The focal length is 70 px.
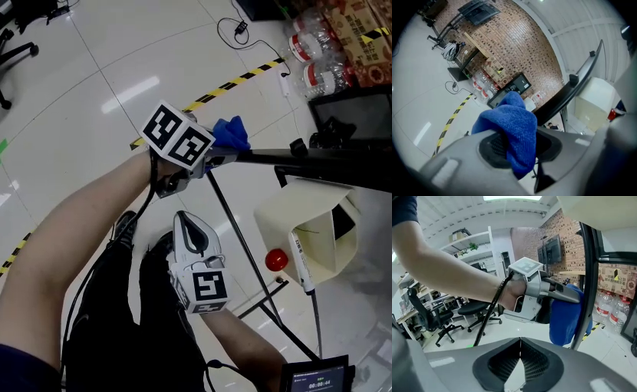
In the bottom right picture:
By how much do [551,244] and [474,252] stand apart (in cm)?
193.1

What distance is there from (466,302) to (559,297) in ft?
5.80

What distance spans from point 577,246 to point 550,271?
4.121ft

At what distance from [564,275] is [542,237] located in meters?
1.63

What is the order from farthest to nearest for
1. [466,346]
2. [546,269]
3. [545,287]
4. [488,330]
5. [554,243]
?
[546,269] > [554,243] > [488,330] > [466,346] > [545,287]

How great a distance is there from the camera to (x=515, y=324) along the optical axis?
1221mm

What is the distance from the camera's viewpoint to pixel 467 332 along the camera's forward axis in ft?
4.10

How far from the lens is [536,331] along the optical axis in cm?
96.0

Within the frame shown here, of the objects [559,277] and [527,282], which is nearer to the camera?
[527,282]

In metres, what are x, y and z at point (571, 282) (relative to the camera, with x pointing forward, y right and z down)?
(1.636, 1.466, -0.336)

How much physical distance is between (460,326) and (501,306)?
1021 mm

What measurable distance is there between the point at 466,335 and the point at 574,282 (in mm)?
2658

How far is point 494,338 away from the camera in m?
0.99

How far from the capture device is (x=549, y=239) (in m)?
1.76

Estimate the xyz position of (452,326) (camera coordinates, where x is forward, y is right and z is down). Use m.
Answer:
(1.332, -1.404, 0.674)

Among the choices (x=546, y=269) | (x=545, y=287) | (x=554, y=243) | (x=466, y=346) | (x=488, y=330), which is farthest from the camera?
(x=546, y=269)

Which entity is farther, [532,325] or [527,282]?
[532,325]

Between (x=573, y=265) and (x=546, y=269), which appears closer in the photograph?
(x=573, y=265)

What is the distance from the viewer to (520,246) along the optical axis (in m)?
4.39

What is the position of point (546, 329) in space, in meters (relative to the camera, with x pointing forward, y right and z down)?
(0.934, 0.463, 0.507)

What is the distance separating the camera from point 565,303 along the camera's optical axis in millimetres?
142

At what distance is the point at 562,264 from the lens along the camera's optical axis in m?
1.82

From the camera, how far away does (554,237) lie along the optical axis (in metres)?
1.59
